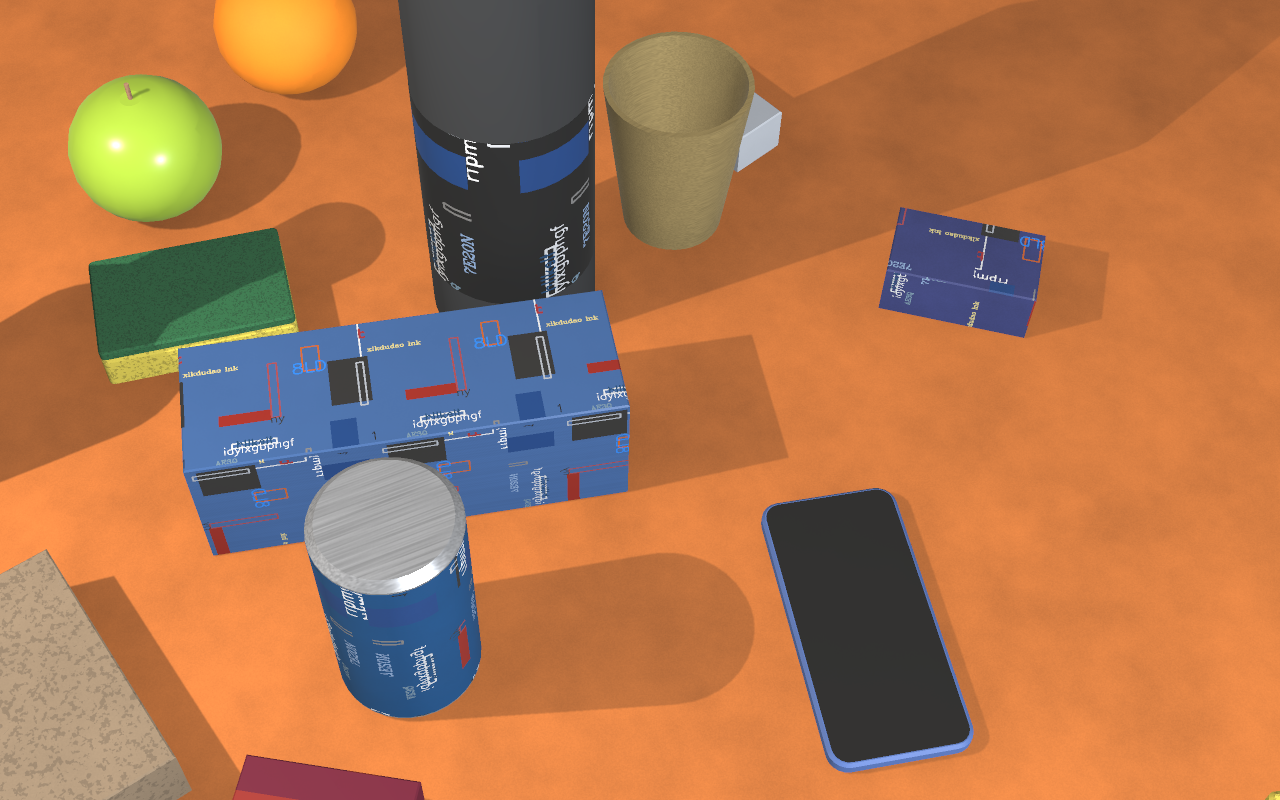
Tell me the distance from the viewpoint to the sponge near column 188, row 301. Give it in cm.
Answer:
About 86.3 centimeters.
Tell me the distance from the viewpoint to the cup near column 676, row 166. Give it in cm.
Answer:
About 86.1 centimeters.
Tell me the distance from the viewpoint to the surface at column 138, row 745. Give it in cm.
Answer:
About 70.7 centimeters.
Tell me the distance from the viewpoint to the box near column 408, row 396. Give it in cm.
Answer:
About 77.2 centimeters.
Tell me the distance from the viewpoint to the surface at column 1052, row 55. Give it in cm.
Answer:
About 102.8 centimeters.
